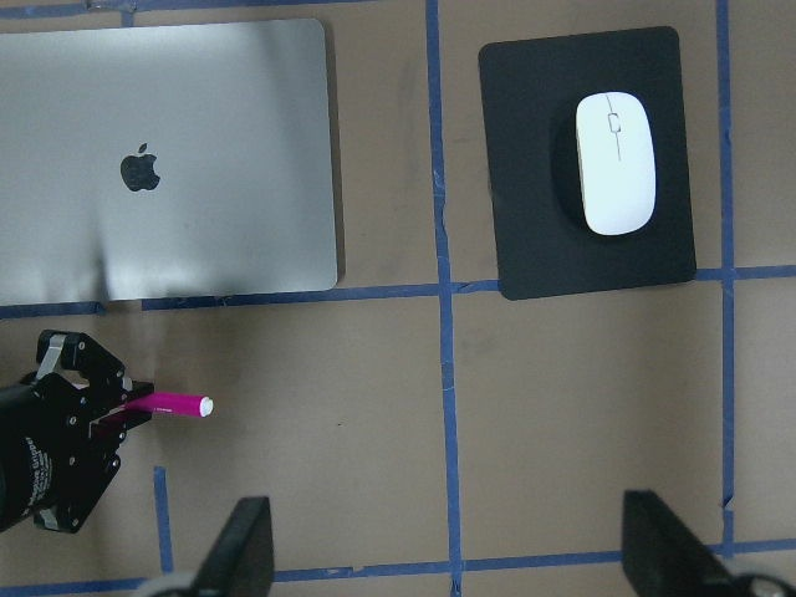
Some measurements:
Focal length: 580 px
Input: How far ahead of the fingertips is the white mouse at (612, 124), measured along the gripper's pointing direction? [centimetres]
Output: The white mouse at (612, 124): 30 cm.
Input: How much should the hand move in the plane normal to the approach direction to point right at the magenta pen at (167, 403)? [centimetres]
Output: You'd move 19 cm left and 5 cm down.
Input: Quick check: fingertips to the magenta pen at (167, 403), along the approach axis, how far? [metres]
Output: Roughly 0.26 m ahead of the tips.
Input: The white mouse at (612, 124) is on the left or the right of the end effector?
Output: Right, that's it.
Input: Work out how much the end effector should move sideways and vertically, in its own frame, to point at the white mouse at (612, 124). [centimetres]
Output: Shift 15 cm right and 16 cm up.
